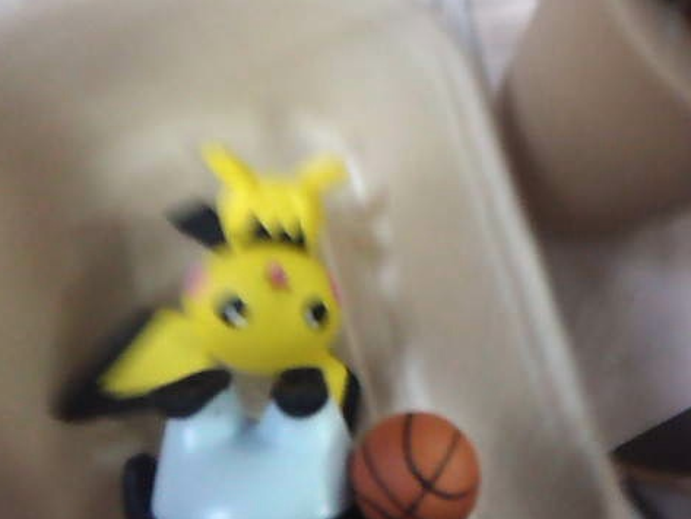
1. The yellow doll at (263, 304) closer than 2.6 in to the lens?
No.
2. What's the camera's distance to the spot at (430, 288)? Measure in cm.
Approx. 15.7 cm.
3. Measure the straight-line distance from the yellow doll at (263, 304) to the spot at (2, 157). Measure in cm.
Approx. 6.5 cm.
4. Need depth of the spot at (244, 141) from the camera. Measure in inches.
Approx. 6.9 in.
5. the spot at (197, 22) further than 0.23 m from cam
No.
